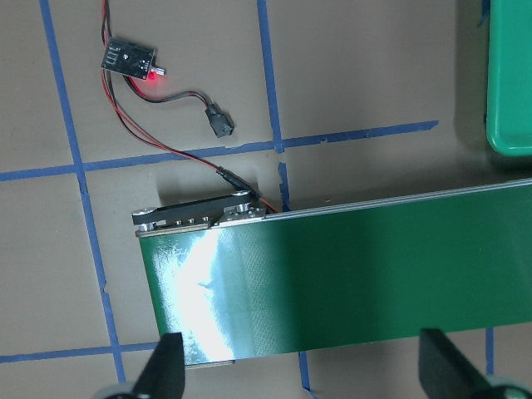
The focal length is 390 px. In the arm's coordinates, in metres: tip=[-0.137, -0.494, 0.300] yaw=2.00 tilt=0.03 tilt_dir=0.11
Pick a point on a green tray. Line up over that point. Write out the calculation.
Green tray: at (510, 28)
Where the gripper would land: (284, 224)
Offset right in the image ~ 0.254 m
Offset up in the image ~ 0.203 m
Image right, in the arm's axes = (cos(yaw), sin(yaw)) = (cos(2.00), sin(2.00)) = (-0.416, 0.909)
Image up, in the arm's axes = (-sin(yaw), cos(yaw)) = (-0.909, -0.416)
Move = offset right * image right + offset up * image up = 0.254 * (-0.416, 0.909) + 0.203 * (-0.909, -0.416) = (-0.290, 0.146) m
Goal = tip + move = (-0.137, -0.494) + (-0.290, 0.146) = (-0.427, -0.348) m
Distance to move = sqrt((-0.290)**2 + 0.146**2) = 0.325 m
Lined up to begin with (within 0.02 m)? 0.325 >= 0.02, so no
